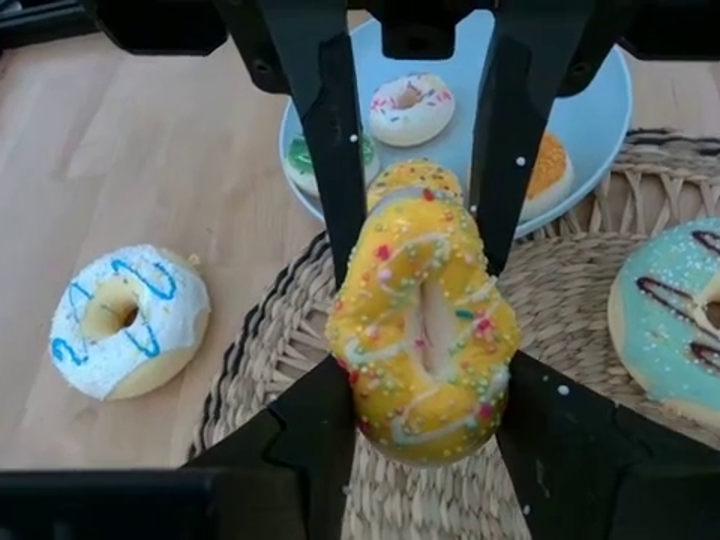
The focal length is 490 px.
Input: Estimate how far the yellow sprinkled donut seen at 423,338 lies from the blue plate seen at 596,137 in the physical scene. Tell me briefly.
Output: About 18.4 cm apart.
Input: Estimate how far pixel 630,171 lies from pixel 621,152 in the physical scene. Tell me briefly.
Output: About 1.2 cm apart.
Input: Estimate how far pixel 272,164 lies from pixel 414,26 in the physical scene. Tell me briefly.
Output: About 17.6 cm apart.
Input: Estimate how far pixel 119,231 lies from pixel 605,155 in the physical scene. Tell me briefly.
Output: About 27.9 cm apart.
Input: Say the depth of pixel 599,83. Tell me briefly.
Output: I'd estimate 23.7 cm.
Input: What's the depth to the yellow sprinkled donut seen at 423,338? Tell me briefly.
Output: It's about 8.9 cm away.
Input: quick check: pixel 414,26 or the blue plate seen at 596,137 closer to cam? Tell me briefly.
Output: Should be pixel 414,26.
